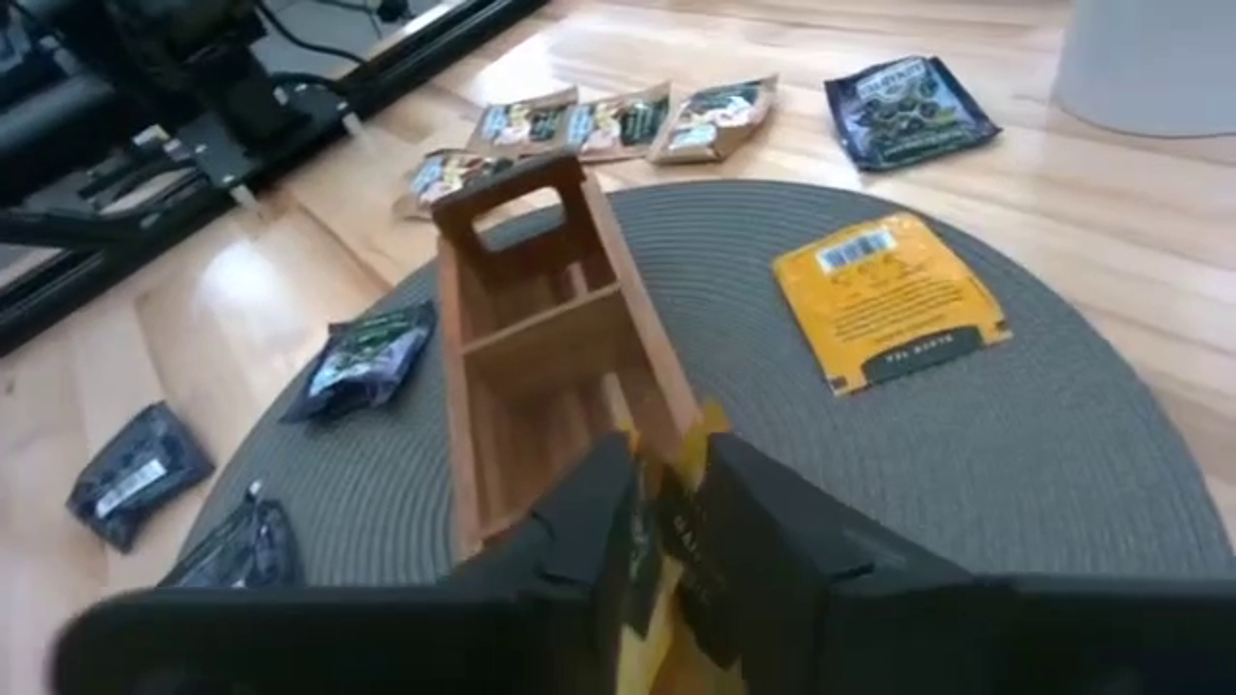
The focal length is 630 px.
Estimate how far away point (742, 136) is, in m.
0.353
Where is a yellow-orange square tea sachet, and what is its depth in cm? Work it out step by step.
Location: (895, 307)
Edges: (804, 331), (966, 267)
Apparent size = sqrt((966 - 804)**2 + (331 - 267)**2) = 174 px
Actual size ~ 6.5 cm
Depth = focal length * actual size / apparent size = 630 * 6.5 / 174 = 23.5 cm
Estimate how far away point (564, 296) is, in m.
0.296
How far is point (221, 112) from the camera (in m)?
0.493
